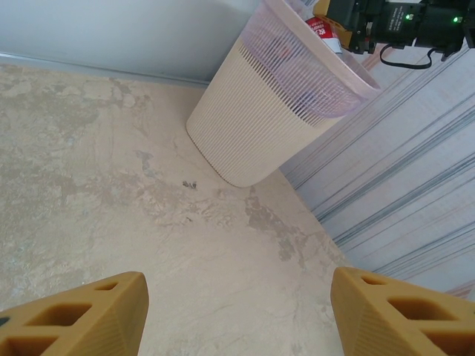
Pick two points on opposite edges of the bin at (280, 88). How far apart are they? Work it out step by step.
Actual span ≈ 20.8 cm
Opposite edges: (226, 56), (311, 141)
Span in the image = √((311 − 226)² + (141 − 56)²) = 120 px
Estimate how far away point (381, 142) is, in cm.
67.8
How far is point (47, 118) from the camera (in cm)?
41.3
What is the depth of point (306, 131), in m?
0.492
